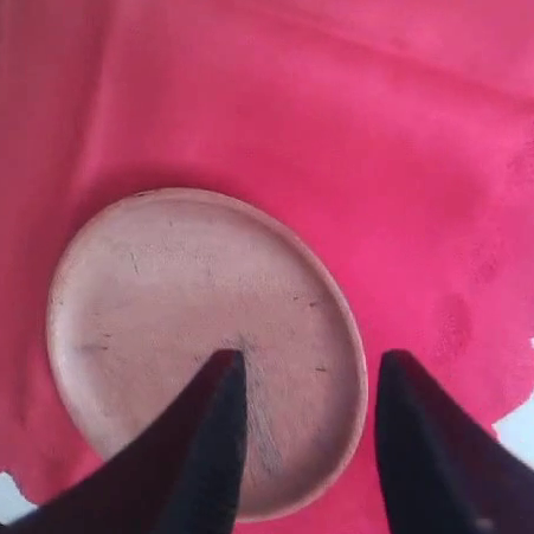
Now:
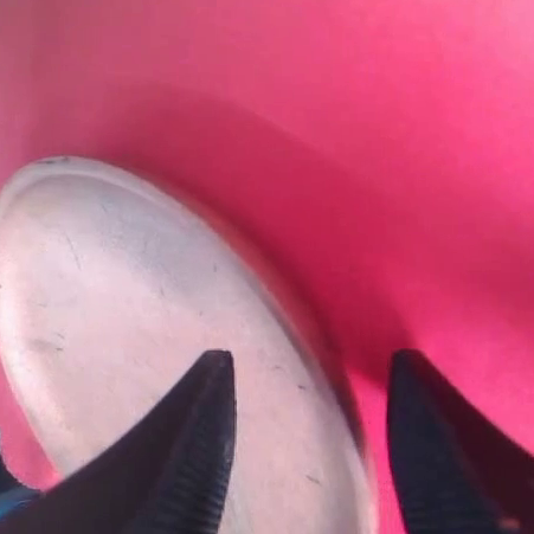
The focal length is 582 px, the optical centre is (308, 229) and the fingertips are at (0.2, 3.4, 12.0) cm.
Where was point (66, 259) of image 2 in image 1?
[126, 269]
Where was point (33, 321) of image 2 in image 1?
[84, 330]
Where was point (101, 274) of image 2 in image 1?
[156, 273]
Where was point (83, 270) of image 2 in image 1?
[140, 274]
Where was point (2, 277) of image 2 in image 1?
[65, 295]
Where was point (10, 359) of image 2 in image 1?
[59, 363]
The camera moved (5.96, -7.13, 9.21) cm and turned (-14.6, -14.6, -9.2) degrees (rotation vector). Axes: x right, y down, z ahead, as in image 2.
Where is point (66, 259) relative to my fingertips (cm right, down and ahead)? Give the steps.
In image 1: (126, 269)
Lens distortion: small
With the camera's turn undone = (126, 269) rotated by (14.6, 14.6, 9.2) degrees = (286, 103)
Disparity in x = 286 − 66 = 220 px
Pixels from centre = 286 − 308 = -22 px
Depth = (focal length × move right − pixels from centre × move ahead) / disparity = (582 × 5.96 − (-22) × 9.21) / 220 = (3468.72 − (-202.62)) / 220 = 3671.34 / 220 = 16.7 cm
Right of the camera = (x − centre x) × depth / focal length = (66 − 308) × 16.7 / 582 = -6.9 cm
Down from the camera = (y − centre y) × depth / focal length = (259 − 229) × 16.7 / 582 = 0.9 cm
From the fingertips = (right, down, depth) − fingertips = (-6.9, 0.9, 16.7) − (0.2, 3.4, 12.0) = (-7.1, -2.5, 4.7) cm
Is that point where the fingertips would close? no
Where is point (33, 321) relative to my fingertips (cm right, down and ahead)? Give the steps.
In image 1: (84, 330)
Lens distortion: small
With the camera's turn undone = (84, 330) rotated by (14.6, 14.6, 9.2) degrees = (242, 156)
Disparity in x = 242 − 33 = 209 px
Pixels from centre = 242 − 308 = -66 px
Depth = (focal length × move right − pixels from centre × move ahead) / disparity = (582 × 5.96 − (-66) × 9.21) / 209 = (3468.72 − (-607.86)) / 209 = 4076.58 / 209 = 19.5 cm
Right of the camera = (x − centre x) × depth / focal length = (33 − 308) × 19.5 / 582 = -9.2 cm
Down from the camera = (y − centre y) × depth / focal length = (321 − 229) × 19.5 / 582 = 3.1 cm
From the fingertips = (right, down, depth) − fingertips = (-9.2, 3.1, 19.5) − (0.2, 3.4, 12.0) = (-9.4, -0.3, 7.5) cm
Is that point where the fingertips would close? no
